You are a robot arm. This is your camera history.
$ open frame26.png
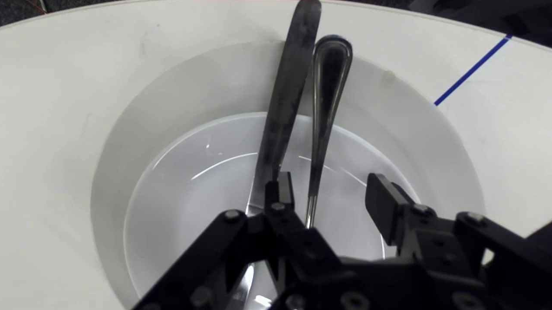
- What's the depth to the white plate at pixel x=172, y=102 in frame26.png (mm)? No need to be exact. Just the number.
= 189
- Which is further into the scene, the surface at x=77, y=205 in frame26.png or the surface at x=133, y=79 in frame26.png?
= surface at x=77, y=205 in frame26.png
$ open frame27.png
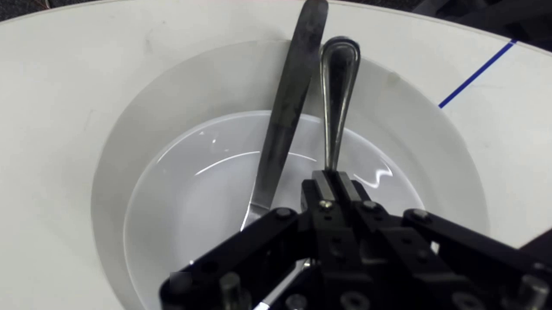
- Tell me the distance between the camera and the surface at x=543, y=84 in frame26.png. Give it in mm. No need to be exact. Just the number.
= 175
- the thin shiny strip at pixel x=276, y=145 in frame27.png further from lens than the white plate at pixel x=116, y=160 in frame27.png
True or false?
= False.
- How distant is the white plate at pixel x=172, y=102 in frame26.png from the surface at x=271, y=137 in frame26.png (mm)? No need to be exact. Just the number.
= 65
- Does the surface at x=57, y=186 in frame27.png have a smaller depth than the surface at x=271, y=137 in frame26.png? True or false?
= False.
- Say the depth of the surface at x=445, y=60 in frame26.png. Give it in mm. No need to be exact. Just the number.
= 179
